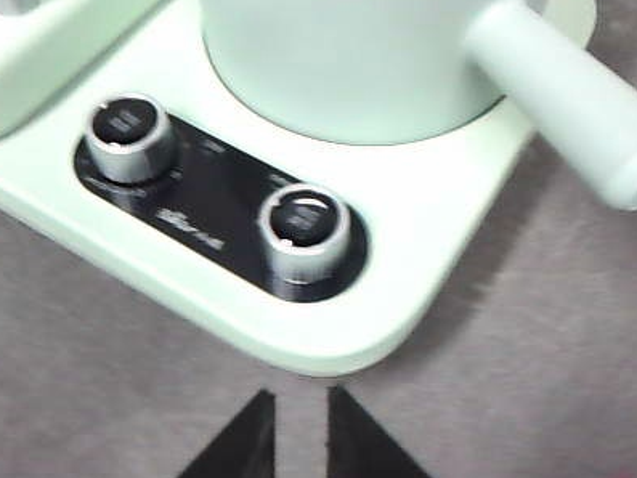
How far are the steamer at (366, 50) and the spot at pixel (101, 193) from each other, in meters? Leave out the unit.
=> 0.119
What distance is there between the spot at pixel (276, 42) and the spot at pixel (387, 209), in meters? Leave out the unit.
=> 0.079
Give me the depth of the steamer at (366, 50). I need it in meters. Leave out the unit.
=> 0.265
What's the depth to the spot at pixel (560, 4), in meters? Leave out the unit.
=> 0.358
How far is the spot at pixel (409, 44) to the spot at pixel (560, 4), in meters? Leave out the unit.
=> 0.135
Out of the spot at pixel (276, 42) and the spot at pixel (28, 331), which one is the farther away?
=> spot at pixel (28, 331)
